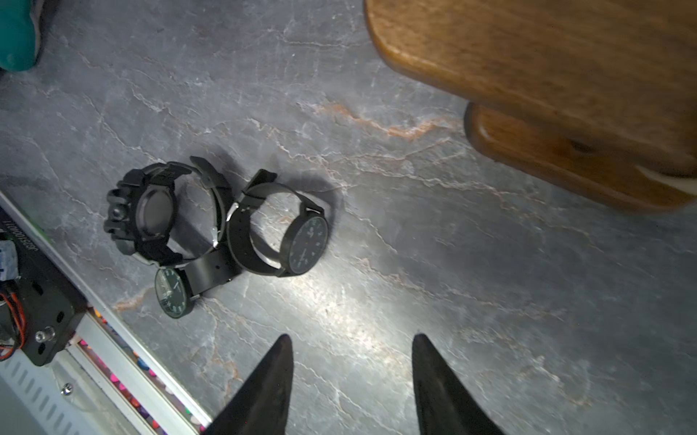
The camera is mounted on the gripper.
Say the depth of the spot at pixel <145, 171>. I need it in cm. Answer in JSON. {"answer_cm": 16.5}
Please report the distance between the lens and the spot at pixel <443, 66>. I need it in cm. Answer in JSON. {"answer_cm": 9.1}
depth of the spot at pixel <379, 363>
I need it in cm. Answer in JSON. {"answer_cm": 17.4}
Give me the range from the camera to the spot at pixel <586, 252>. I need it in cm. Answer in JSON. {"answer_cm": 15.2}
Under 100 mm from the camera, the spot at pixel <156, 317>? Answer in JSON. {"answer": false}
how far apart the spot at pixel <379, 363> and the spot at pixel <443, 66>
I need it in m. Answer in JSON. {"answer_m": 0.173}
